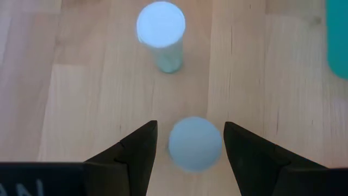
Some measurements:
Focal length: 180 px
how far to the small bottle at 194,144 from the fingertips
2.3 cm

